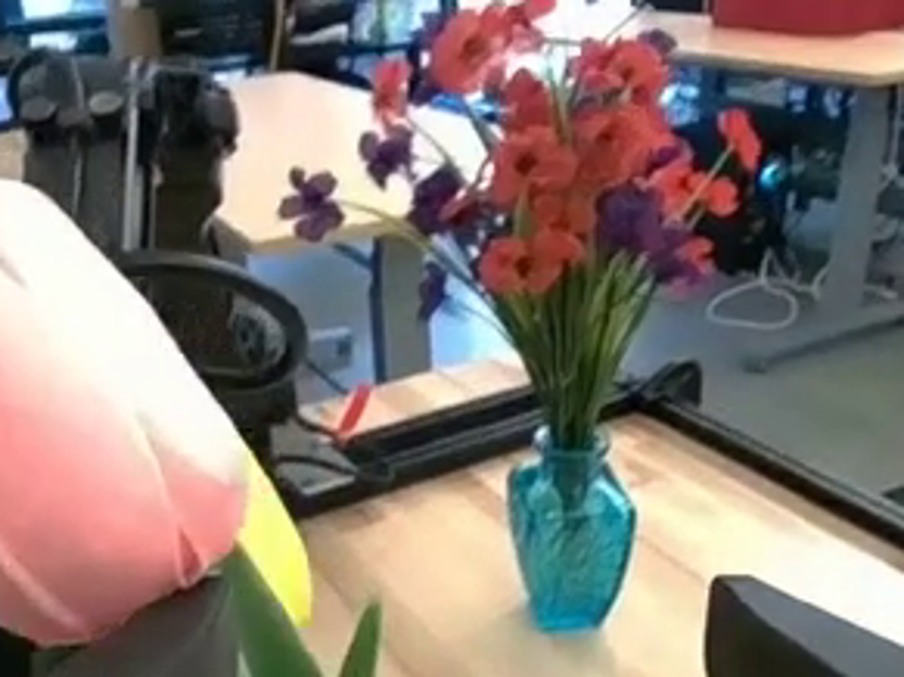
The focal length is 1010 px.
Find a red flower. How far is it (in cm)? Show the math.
Location: (535, 169)
Endpoints: (490, 177), (569, 149)
Size in pixels = sqrt((569 - 490)^2 + (177 - 149)^2) = 84 px
Actual size: about 3.6 cm
Depth = focal length * actual size / size in pixels = 1010 * 3.6 / 84 = 43.3 cm
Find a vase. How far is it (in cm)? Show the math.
Location: (570, 501)
Endpoints: (511, 531), (635, 531)
Size in pixels = 635 - 511 = 124 px
Actual size: about 7.5 cm
Depth = focal length * actual size / size in pixels = 1010 * 7.5 / 124 = 61.1 cm
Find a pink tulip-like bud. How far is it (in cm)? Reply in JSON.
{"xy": [66, 448], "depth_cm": 11.4}
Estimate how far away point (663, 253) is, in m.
0.49
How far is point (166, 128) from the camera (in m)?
0.39
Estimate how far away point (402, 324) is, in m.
1.94
